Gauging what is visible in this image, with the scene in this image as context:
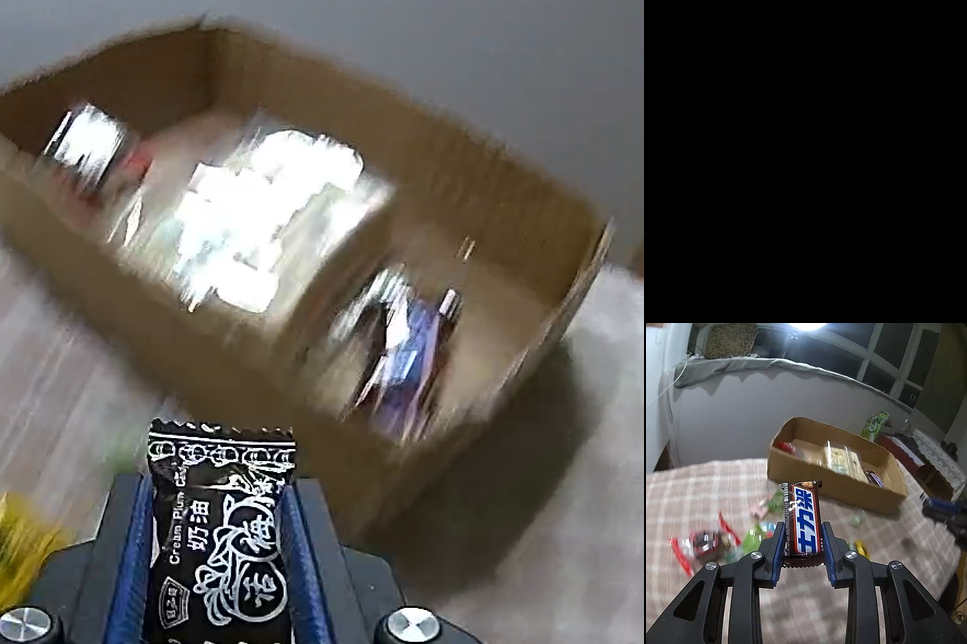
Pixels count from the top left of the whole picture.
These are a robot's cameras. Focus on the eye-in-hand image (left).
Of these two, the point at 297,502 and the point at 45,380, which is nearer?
the point at 297,502

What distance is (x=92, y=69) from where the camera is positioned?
0.321 meters

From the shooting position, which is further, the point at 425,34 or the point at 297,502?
the point at 425,34

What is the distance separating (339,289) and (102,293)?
9.4cm

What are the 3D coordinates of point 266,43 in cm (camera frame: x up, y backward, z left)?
(15.5, -35.3, 2.7)

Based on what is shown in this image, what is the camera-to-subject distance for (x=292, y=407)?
193mm

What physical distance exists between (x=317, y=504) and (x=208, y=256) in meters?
0.162

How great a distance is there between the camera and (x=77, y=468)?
0.736 feet

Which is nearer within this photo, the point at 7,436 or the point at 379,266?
the point at 7,436

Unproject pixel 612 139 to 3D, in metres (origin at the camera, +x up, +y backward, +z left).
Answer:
(0.210, -0.725, -0.348)

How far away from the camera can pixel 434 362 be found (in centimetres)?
24.9

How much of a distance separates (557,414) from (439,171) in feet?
0.418

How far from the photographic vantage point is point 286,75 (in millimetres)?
355

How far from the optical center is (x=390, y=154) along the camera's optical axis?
13.17 inches

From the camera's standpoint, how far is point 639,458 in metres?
0.262

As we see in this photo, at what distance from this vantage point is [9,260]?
29.1cm

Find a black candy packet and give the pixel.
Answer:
[219,565]
